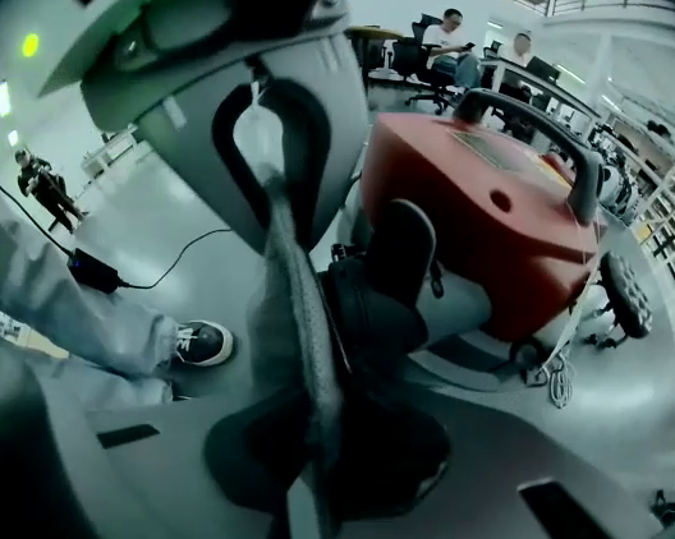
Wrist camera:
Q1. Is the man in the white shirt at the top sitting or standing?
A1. He is sitting.

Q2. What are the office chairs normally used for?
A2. Sitting at a desk

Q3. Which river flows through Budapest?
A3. The Danube

Q4. How far away does pixel (422, 106) sit from the point where this was shot, in centimetres?
A4. 177.9 cm

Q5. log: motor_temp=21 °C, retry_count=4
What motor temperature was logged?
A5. The logged motor temperature was 21 °C.

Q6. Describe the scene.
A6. A wide, curved view shows a bright indoor workspace with a shiny floor, and grey gripper parts close to the camera. A bulky red object with a black handle stands nearby, and someone's jeans and dark shoe are visible on the left. In the background, people sit near desks and another person is on the far left.

